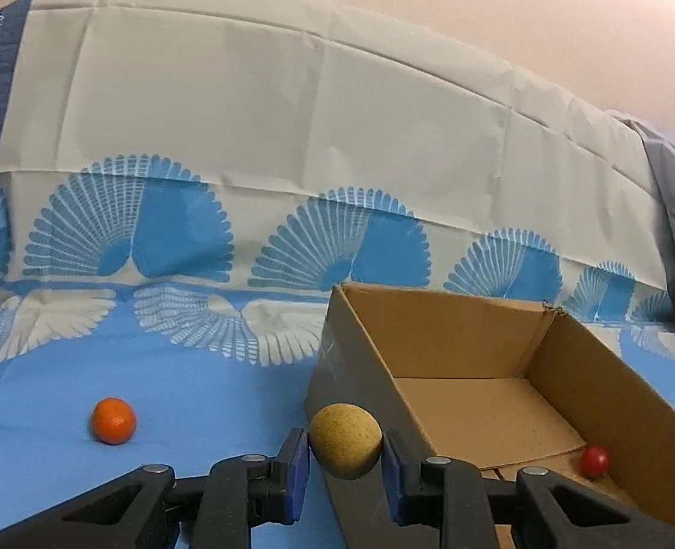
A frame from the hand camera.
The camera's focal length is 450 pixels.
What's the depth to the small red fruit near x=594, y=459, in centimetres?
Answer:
Roughly 36 cm.
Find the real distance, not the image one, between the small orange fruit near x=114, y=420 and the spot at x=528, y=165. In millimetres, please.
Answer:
My estimate is 707 mm.
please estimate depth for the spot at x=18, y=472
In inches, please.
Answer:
It's 10 in away.
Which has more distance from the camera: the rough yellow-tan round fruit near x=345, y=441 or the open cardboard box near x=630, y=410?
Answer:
The open cardboard box lies farther out.
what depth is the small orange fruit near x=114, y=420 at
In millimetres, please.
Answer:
About 316 mm from the camera.
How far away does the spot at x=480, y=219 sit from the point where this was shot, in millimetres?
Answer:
The depth is 695 mm.
